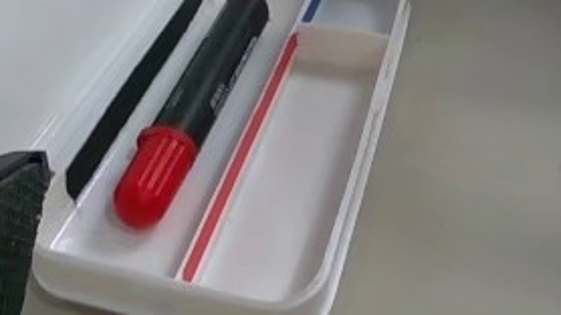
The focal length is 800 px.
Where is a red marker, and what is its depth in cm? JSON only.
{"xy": [170, 144], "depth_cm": 23.9}
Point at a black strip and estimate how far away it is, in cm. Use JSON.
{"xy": [148, 69], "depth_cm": 26.8}
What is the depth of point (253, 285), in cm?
20.9
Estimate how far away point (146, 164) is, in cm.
23.2
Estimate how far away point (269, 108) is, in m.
0.27
